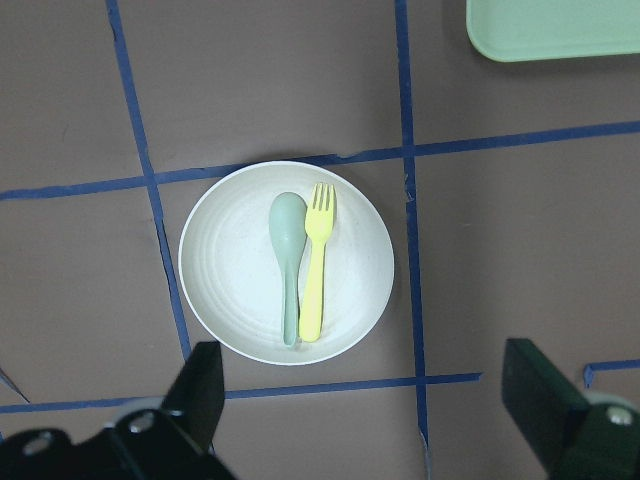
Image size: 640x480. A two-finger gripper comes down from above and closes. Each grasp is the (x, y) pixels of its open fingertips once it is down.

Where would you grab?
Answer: [[262, 252], [336, 278]]

